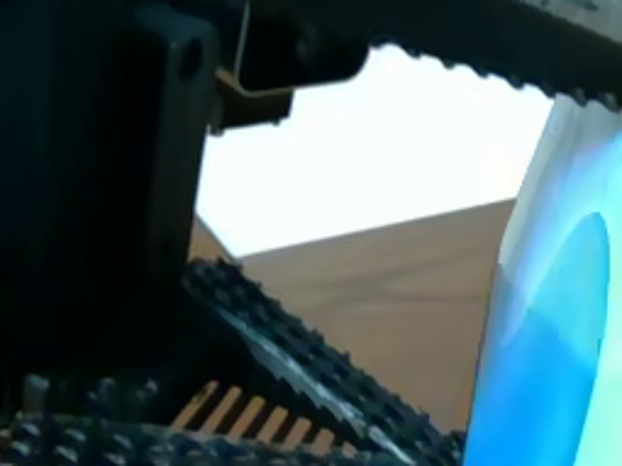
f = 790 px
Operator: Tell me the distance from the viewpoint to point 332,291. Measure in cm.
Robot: 83.3
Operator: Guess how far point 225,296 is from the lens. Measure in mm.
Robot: 165
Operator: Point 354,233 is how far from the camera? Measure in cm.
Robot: 90.8
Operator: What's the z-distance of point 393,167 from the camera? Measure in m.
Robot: 0.803
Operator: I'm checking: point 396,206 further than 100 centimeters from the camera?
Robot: No.
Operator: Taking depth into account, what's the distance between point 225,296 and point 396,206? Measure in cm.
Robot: 68.4
